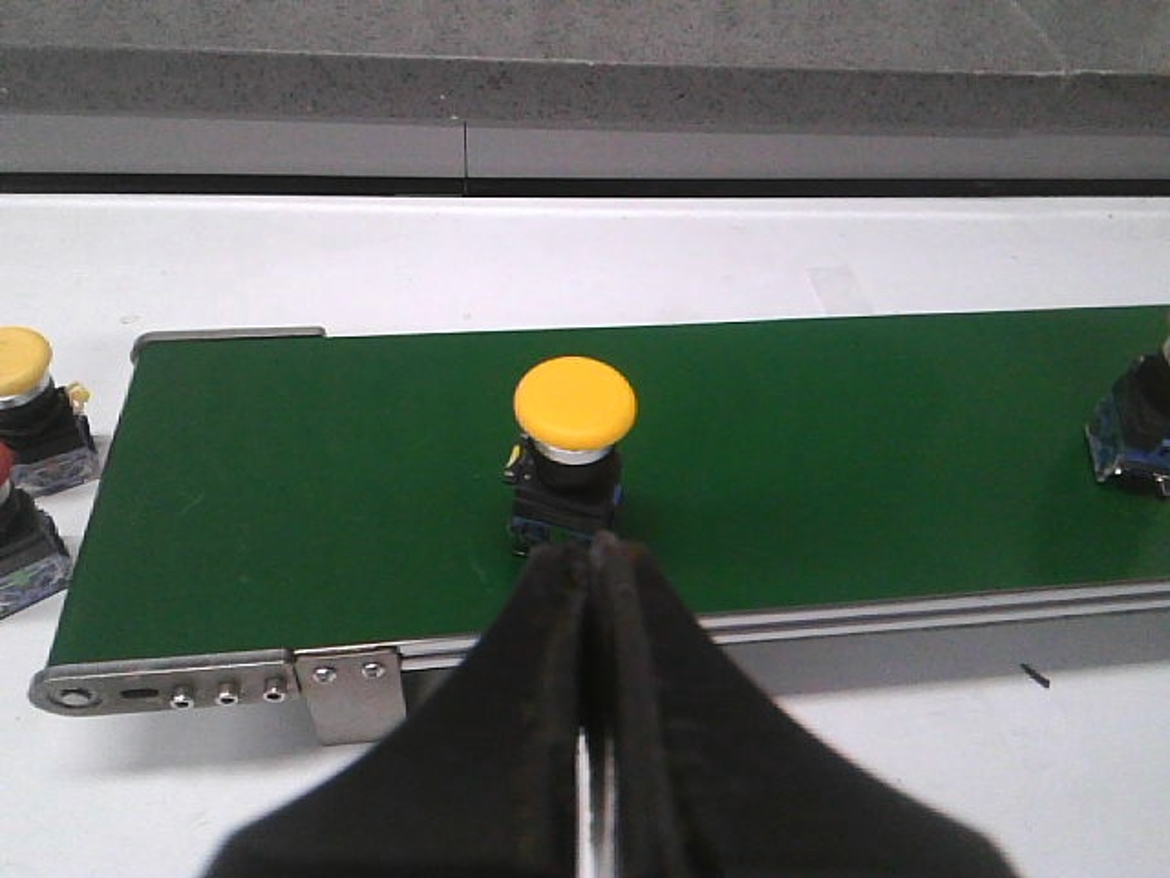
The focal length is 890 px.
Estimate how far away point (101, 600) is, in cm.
30.0
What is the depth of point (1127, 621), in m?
0.41
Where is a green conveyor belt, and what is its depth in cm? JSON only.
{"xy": [302, 492], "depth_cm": 33.6}
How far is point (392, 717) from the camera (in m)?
0.33
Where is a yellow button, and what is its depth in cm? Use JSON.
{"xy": [574, 403], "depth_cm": 28.1}
